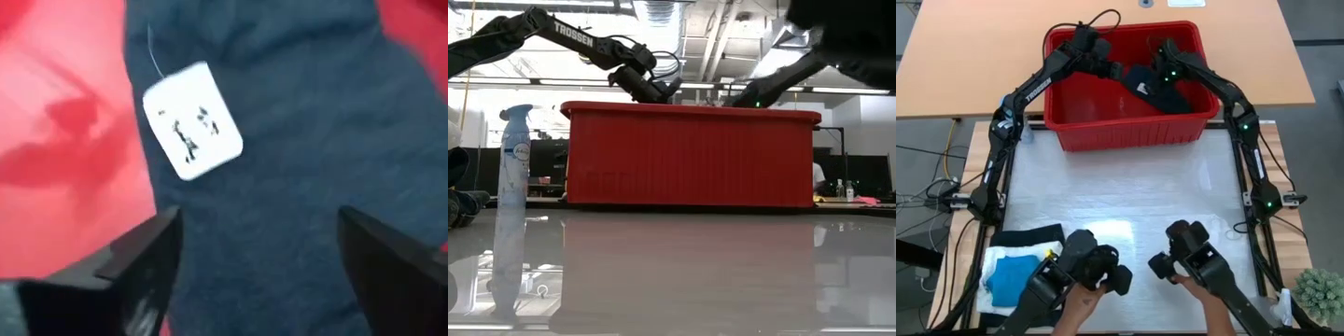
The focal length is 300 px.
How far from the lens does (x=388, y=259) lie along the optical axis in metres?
0.07

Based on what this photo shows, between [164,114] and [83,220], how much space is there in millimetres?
78

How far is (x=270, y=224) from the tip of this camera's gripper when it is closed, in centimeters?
5.0

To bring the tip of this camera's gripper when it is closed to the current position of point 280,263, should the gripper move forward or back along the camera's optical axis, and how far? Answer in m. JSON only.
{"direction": "forward", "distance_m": 0.046}

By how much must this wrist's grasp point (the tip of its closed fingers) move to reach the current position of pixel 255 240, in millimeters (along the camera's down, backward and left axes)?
(18, -47, -3)

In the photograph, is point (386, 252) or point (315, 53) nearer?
point (386, 252)

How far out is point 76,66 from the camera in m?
0.18

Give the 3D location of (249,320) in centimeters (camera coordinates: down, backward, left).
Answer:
(7.8, -15.2, -1.3)

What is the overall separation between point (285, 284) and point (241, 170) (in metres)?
0.06

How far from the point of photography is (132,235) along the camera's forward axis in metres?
0.08

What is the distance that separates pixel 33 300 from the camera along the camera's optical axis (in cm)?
3.8

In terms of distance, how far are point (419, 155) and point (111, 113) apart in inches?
6.77

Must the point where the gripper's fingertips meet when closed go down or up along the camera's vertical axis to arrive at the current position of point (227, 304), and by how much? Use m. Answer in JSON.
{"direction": "down", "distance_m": 0.051}

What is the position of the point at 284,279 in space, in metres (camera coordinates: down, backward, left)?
(0.058, -0.155, -0.031)

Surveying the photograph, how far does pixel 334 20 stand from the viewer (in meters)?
0.16

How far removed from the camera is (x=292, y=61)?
161mm

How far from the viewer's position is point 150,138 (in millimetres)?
163

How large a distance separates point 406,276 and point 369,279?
0.02 meters

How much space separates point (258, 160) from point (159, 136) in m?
0.05

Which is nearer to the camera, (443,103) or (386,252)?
(386,252)

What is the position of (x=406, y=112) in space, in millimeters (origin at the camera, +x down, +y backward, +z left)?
(-30, -158, -98)

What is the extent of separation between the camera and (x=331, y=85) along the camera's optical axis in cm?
16.0

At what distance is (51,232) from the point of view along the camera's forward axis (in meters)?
0.17

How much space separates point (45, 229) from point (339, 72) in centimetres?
18.4

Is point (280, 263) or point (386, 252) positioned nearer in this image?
point (386, 252)
